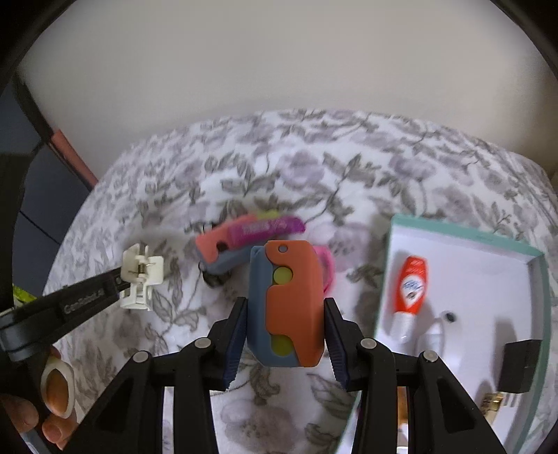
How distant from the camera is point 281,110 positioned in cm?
38.4

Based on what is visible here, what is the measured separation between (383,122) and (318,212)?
0.758 feet

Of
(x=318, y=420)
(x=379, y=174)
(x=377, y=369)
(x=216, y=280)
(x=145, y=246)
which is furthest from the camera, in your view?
(x=145, y=246)

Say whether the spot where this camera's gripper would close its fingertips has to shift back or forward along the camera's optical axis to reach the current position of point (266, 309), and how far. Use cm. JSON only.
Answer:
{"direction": "back", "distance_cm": 2.2}

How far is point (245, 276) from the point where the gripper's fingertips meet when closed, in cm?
10.2

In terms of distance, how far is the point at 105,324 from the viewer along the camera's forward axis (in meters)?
0.23

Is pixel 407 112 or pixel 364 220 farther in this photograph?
pixel 407 112

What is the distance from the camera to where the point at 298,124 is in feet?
1.12

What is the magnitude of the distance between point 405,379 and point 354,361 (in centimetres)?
2.3

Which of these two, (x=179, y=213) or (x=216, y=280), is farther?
(x=179, y=213)

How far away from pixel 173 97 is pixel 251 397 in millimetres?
658

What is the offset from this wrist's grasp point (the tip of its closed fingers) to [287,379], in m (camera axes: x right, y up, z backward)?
(0.003, -0.080, -0.034)

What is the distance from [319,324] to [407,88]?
1.354 feet

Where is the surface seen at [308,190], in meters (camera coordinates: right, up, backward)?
(0.032, 0.069, -0.259)

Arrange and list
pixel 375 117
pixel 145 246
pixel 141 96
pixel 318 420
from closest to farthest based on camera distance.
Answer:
1. pixel 318 420
2. pixel 145 246
3. pixel 375 117
4. pixel 141 96

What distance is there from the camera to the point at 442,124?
27.4cm

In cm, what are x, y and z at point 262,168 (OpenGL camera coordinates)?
(-3.0, 11.2, -29.7)

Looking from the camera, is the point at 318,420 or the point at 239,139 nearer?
the point at 318,420

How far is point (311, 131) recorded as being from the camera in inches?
12.71

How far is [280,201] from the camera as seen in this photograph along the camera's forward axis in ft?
0.85

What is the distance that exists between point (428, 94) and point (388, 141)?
6.11 inches

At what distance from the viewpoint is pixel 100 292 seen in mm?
81

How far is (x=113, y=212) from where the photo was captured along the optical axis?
14.76 inches

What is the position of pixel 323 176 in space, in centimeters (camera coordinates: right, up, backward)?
(5.3, 9.0, -26.4)

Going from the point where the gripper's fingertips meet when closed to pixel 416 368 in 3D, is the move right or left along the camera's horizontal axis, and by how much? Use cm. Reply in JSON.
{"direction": "right", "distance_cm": 5.2}

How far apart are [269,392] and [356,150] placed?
31.4 centimetres

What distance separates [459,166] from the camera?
22.3 cm
